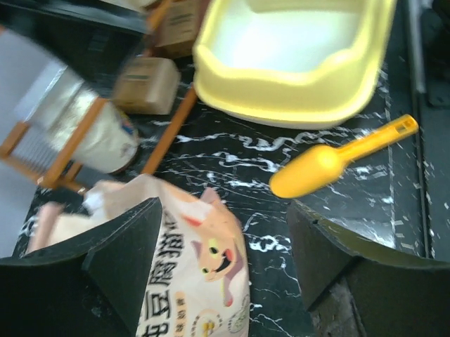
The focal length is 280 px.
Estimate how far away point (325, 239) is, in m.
0.092
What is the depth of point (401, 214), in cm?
39.1
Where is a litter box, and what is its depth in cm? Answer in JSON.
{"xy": [286, 63], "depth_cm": 52.7}
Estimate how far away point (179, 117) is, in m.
0.533
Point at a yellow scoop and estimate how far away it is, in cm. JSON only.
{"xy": [316, 168], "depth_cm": 40.6}
